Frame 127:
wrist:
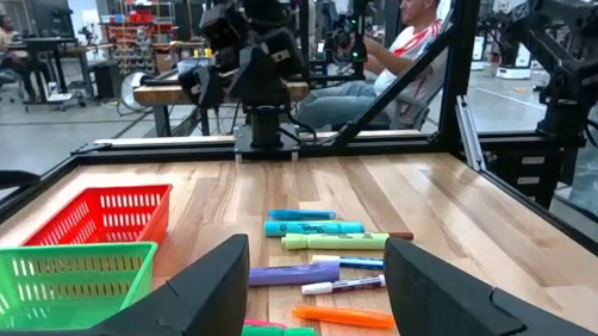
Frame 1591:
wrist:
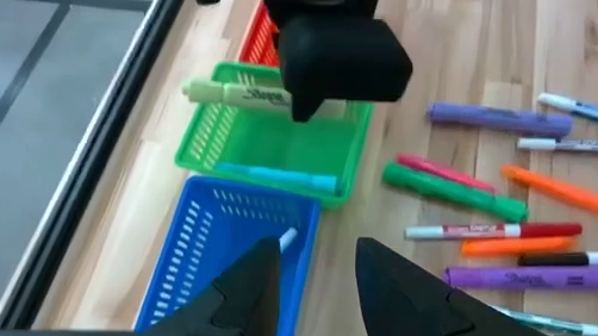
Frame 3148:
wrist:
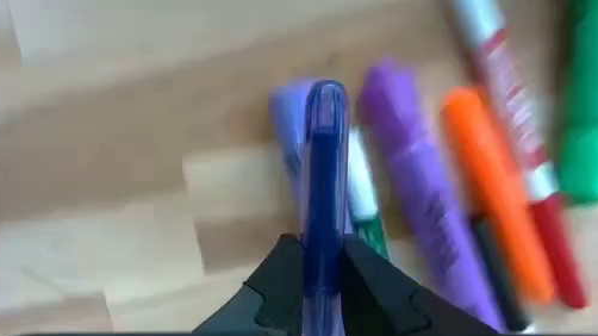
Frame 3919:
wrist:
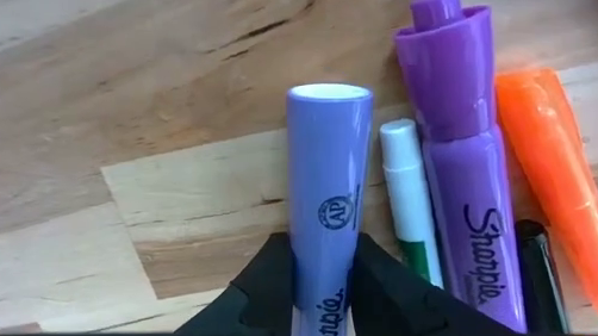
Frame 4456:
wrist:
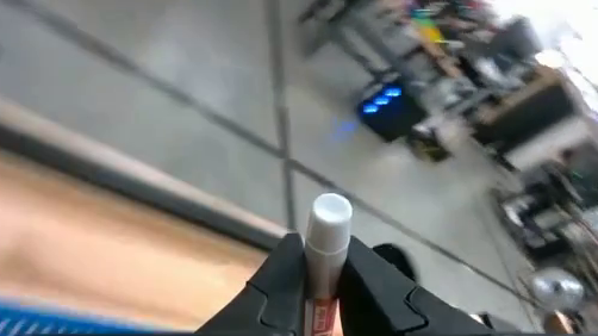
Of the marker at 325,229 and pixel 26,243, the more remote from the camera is pixel 26,243.
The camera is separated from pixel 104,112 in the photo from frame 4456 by 149 centimeters.
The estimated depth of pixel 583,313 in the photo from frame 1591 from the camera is 29 centimeters.
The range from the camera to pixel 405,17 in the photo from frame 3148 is 14 centimeters.
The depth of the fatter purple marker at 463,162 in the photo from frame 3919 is 8 centimeters.
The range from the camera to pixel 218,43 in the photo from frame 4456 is 247 centimeters.
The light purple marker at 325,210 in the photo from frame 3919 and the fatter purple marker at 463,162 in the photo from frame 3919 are 3 centimeters apart.
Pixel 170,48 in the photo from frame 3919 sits 7 centimeters from the camera.
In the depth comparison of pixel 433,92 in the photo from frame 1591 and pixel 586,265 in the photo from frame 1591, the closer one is pixel 586,265 in the photo from frame 1591.
